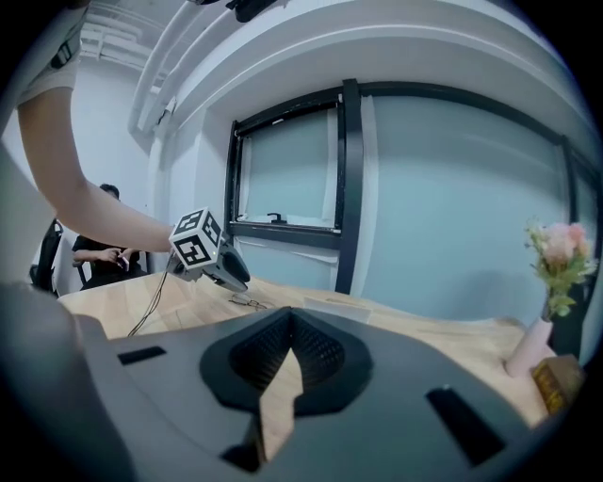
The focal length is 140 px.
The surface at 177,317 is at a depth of 0.269 m.
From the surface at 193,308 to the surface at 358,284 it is 0.749 m.
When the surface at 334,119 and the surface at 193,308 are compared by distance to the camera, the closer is the surface at 193,308.
